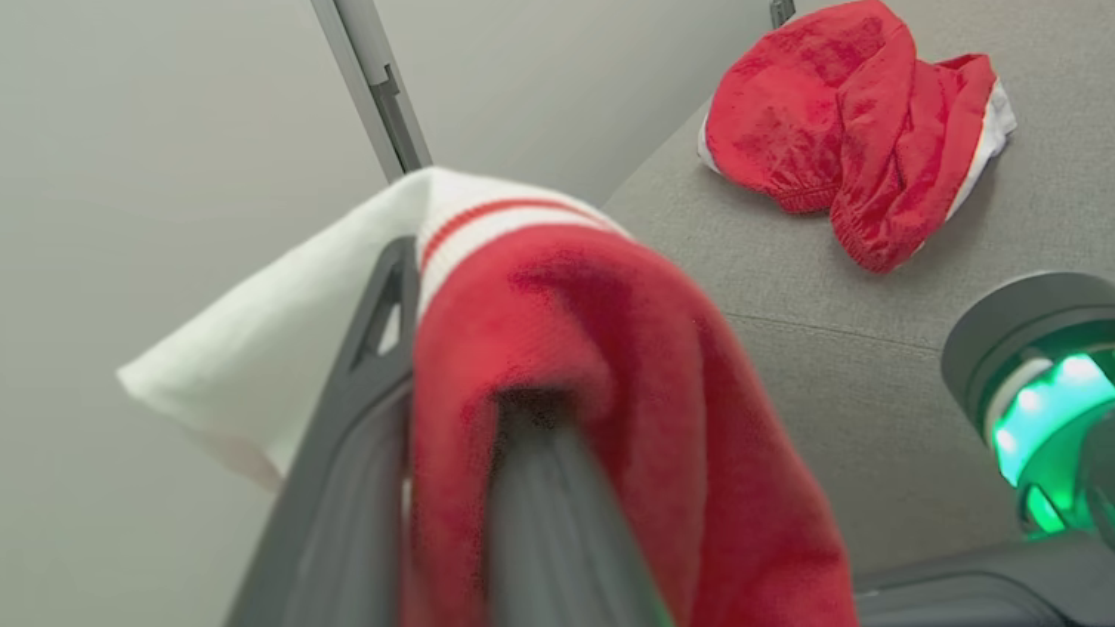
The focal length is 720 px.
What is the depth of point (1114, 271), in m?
0.372
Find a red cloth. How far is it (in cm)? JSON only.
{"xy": [845, 123], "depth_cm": 46.6}
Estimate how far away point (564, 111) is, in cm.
100.6
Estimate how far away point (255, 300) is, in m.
0.115
